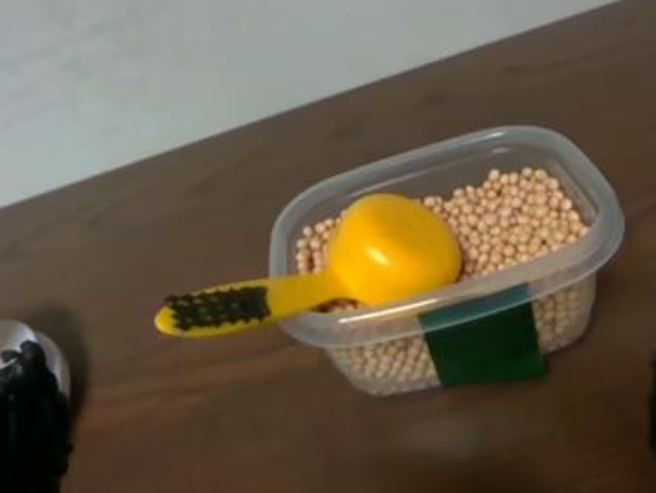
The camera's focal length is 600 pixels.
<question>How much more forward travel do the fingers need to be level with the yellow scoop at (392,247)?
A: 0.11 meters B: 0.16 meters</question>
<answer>B</answer>
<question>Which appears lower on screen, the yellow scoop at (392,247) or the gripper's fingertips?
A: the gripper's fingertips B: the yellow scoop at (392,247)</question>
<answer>A</answer>
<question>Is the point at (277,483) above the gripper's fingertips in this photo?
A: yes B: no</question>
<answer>B</answer>
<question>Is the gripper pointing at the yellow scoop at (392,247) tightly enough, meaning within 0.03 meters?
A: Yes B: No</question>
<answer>B</answer>
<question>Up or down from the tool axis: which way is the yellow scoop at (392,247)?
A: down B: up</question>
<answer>A</answer>
